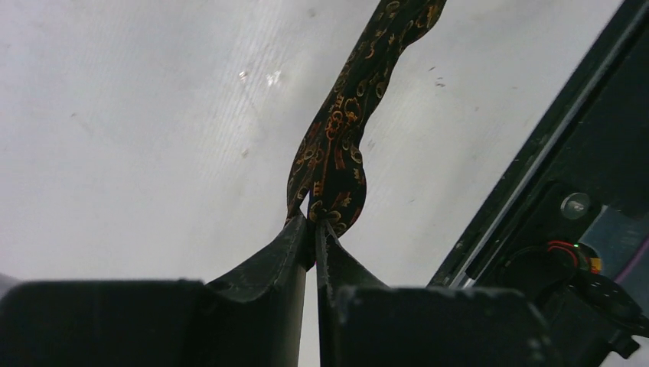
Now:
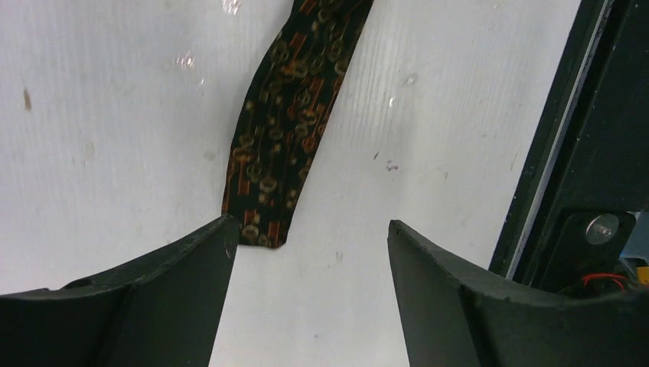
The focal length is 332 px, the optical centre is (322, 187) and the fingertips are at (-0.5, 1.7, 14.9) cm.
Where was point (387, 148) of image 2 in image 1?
[442, 65]
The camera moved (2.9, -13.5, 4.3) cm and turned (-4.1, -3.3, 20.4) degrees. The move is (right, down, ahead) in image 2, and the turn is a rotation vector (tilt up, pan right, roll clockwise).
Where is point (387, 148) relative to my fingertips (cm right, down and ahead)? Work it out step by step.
Match in image 1: (442, 65)
Lens distortion: small
With the camera's turn undone = (442, 65) rotated by (4.1, 3.3, -20.4) degrees = (411, -5)
Disparity in y = -5 - 148 = -153 px
Pixels from centre = -5 - 187 = -192 px
Depth = (focal length * move down - pixels from centre * move ahead) / disparity = (332 * (-13.5) - (-192) * 4.3) / (-153) = (-4482 - (-825.6)) / (-153) = -3656.4 / (-153) = 23.9 cm
Right of the camera = (x - centre x) * depth / focal length = (387 - 322) * 23.9 / 332 = 4.7 cm
Down from the camera = (y - centre y) * depth / focal length = (148 - 187) * 23.9 / 332 = -2.8 cm
From the fingertips = (right, down, depth) - fingertips = (4.7, -2.8, 23.9) - (-0.5, 1.7, 14.9) = (5.2, -4.5, 9.0) cm
If I closed now, would that point be between the fingertips? no
